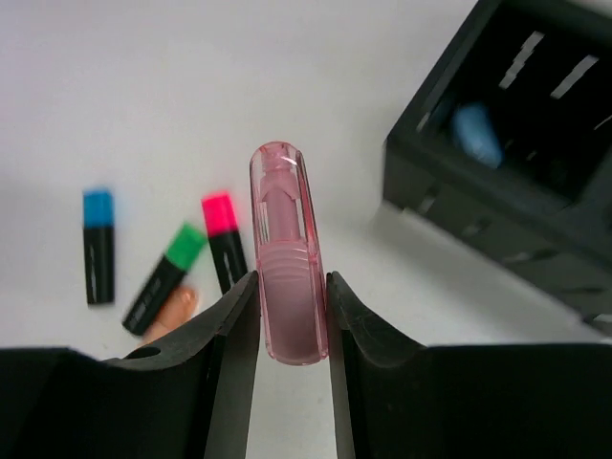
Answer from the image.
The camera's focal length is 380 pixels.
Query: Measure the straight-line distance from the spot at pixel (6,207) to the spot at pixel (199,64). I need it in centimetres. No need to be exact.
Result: 24 centimetres
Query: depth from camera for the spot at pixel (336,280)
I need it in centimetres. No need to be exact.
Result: 13 centimetres
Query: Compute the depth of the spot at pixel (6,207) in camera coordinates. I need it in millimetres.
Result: 369 millimetres
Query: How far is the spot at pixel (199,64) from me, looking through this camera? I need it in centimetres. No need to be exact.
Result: 35 centimetres
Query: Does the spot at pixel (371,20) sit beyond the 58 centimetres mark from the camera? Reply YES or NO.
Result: NO
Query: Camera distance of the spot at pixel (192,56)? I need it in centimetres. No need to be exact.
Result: 36 centimetres
